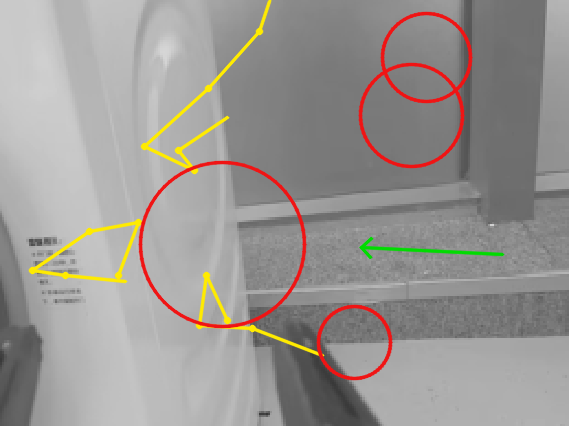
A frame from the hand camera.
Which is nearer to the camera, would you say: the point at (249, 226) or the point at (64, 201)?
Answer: point at (64, 201)
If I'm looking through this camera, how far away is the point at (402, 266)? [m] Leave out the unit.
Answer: 1.093
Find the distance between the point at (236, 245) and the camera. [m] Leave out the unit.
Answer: 0.773
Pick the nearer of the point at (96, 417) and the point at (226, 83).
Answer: point at (96, 417)
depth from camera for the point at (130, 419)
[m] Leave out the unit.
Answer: 0.387
